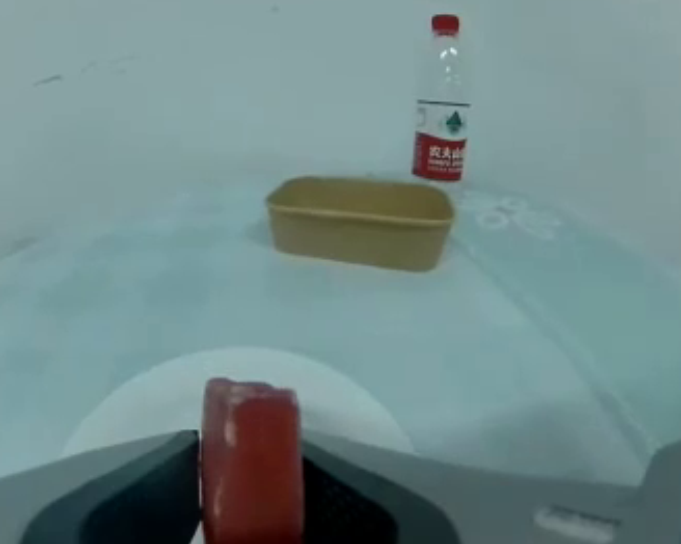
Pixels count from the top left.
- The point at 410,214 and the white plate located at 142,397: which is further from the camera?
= point at 410,214
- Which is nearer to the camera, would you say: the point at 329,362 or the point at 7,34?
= point at 329,362
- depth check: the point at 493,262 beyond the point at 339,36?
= no
